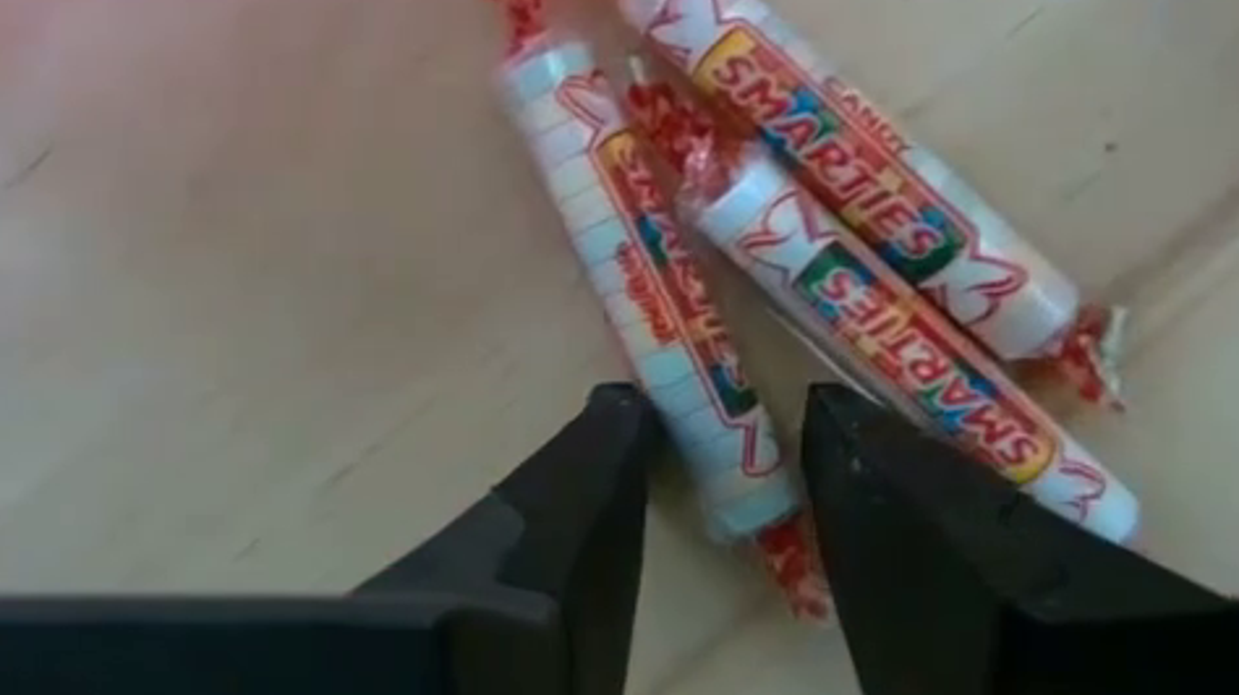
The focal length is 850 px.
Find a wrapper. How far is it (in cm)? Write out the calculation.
Location: (874, 176)
Edge pixels: (806, 181), (871, 105)
Span in pixels = sqrt((871 - 806)^2 + (181 - 105)^2) = 100 px
True span: about 1.1 cm
Depth = focal length * true span / span in pixels = 850 * 1.1 / 100 = 9.4 cm
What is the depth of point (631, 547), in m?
0.085
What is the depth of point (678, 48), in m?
0.098
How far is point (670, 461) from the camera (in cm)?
10.9
